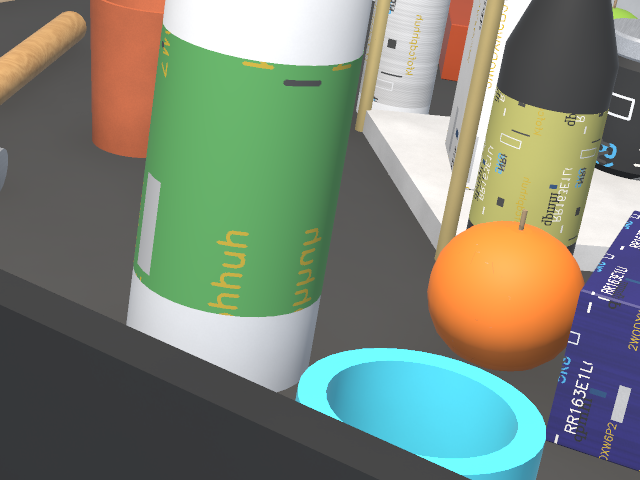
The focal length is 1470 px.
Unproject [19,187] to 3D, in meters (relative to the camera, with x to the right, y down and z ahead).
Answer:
(-0.173, -0.030, 0.846)

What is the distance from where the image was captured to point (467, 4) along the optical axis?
50.15 inches

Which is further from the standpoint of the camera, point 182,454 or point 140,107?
point 140,107

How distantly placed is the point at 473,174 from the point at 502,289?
23.8 cm

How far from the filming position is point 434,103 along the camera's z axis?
45.04 inches

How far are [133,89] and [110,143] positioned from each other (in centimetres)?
4.2

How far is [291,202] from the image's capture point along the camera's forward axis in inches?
24.65

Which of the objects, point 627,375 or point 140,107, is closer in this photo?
point 627,375

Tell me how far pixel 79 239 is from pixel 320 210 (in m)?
0.20

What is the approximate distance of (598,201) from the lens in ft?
3.07

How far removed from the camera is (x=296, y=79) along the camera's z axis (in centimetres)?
60.3

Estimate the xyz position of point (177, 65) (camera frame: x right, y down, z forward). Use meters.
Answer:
(-0.060, -0.073, 0.614)

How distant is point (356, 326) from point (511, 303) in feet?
0.31

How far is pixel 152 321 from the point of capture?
2.147 ft

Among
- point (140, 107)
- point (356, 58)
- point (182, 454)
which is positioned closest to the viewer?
point (182, 454)

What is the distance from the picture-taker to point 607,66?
747 mm

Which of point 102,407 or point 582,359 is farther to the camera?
point 582,359

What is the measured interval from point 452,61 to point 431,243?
373 mm

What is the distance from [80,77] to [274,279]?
0.47m

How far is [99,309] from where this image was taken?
2.350 ft

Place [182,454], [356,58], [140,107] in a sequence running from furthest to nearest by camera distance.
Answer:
[140,107] → [356,58] → [182,454]

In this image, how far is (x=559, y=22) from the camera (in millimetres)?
739

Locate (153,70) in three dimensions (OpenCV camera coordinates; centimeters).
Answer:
(-10.2, -10.3, 89.6)
